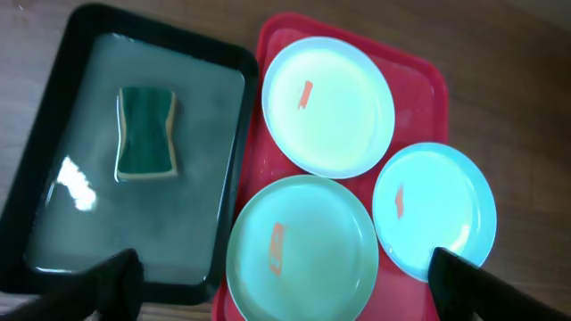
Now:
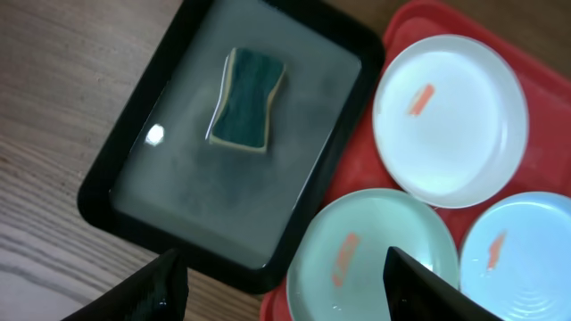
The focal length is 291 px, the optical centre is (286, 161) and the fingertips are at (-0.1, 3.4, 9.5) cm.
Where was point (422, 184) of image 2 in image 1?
[324, 164]
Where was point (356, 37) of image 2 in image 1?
[230, 55]
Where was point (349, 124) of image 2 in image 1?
[244, 129]
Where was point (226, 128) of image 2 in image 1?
[131, 162]
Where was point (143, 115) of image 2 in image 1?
[42, 172]
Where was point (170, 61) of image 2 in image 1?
[59, 114]
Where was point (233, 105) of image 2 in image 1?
[132, 140]
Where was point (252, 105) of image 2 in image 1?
[149, 134]
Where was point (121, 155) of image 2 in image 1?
[28, 216]
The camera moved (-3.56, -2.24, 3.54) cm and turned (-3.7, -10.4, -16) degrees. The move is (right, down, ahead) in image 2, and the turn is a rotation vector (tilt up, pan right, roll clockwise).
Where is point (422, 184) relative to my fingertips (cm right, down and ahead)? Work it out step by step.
In image 1: (324, 164)
Lens distortion: small
Without the rotation = (324, 164) rotated by (3.7, 10.4, 16) degrees = (379, 163)
Disparity in x = 379 - 422 = -43 px
Pixels from centre = 379 - 286 = 93 px
Depth = (focal length * move right - pixels from centre * move ahead) / disparity = (291 * (-3.56) - 93 * 3.54) / (-43) = (-1035.96 - 329.22) / (-43) = -1365.18 / (-43) = 31.7 cm
Right of the camera = (x - centre x) * depth / focal length = (422 - 286) * 31.7 / 291 = 14.8 cm
Down from the camera = (y - centre y) * depth / focal length = (184 - 161) * 31.7 / 291 = 2.5 cm
Offset = (right, down, depth) - fingertips = (14.8, 2.5, 31.7) - (-0.1, 3.4, 9.5) = (14.9, -0.9, 22.2) cm
Between the fingers? no
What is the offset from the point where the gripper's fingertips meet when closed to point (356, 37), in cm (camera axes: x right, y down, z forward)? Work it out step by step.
In image 1: (230, 55)
Lens distortion: small
Without the rotation = (230, 55) rotated by (3.7, 10.4, 16) degrees = (316, 30)
Disparity in x = 316 - 356 = -40 px
Pixels from centre = 316 - 286 = 30 px
Depth = (focal length * move right - pixels from centre * move ahead) / disparity = (291 * (-3.56) - 30 * 3.54) / (-40) = (-1035.96 - 106.2) / (-40) = -1142.16 / (-40) = 28.6 cm
Right of the camera = (x - centre x) * depth / focal length = (356 - 286) * 28.6 / 291 = 6.9 cm
Down from the camera = (y - centre y) * depth / focal length = (37 - 161) * 28.6 / 291 = -12.2 cm
Offset = (right, down, depth) - fingertips = (6.9, -12.2, 28.6) - (-0.1, 3.4, 9.5) = (7.0, -15.6, 19.1) cm
Between the fingers? no
